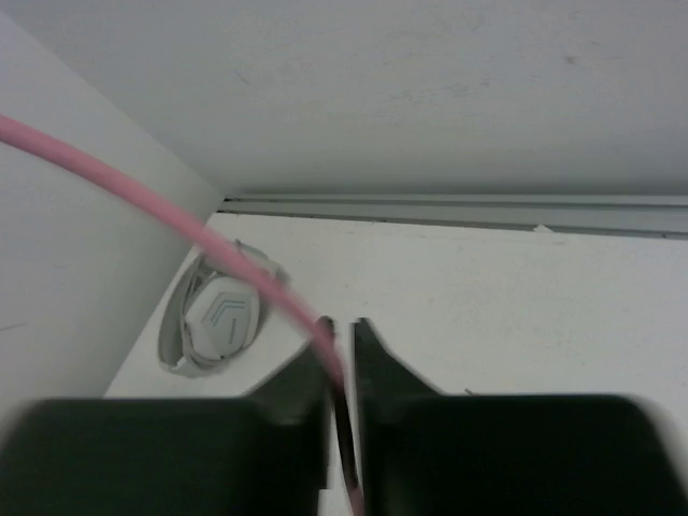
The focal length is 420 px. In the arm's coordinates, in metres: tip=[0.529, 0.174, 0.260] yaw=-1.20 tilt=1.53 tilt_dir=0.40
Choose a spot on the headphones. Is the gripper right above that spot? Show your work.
Headphones: pixel (213, 316)
Going straight down, the gripper lands at: (530, 474)
Gap right in the image: about -0.312 m
Gap up in the image: about 0.204 m
Image right, in the arm's axes = (cos(yaw), sin(yaw)) = (cos(-1.20), sin(-1.20)) = (0.362, -0.932)
Image up, in the arm's axes = (-sin(yaw), cos(yaw)) = (0.932, 0.362)
Move = gap right * image right + gap up * image up = -0.312 * (0.362, -0.932) + 0.204 * (0.932, 0.362) = (0.077, 0.365) m
Target = tip + move = (0.529, 0.174) + (0.077, 0.365) = (0.606, 0.539) m
Distance to move = sqrt(0.077^2 + 0.365^2) = 0.373 m
Lined up (within 0.02 m)? 0.373 >= 0.02, so no
